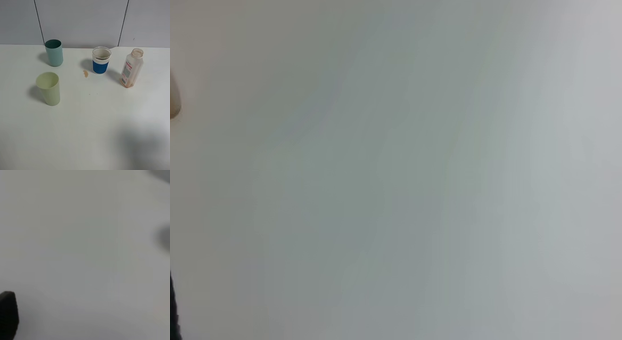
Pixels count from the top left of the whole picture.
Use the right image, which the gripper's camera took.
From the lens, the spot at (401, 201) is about 41.5cm away.
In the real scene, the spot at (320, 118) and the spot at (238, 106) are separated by 5.5cm, point to point.
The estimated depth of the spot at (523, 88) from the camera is 47.3cm.
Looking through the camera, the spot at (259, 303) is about 37.4cm away.
